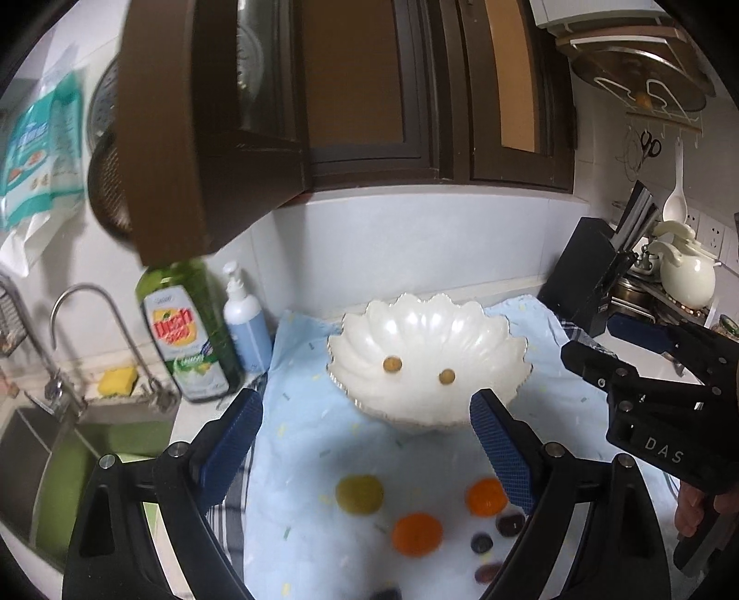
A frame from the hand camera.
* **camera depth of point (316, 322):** 0.47 m
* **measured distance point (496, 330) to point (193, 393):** 0.48 m
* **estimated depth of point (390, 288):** 0.50 m
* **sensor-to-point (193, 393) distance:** 0.36 m
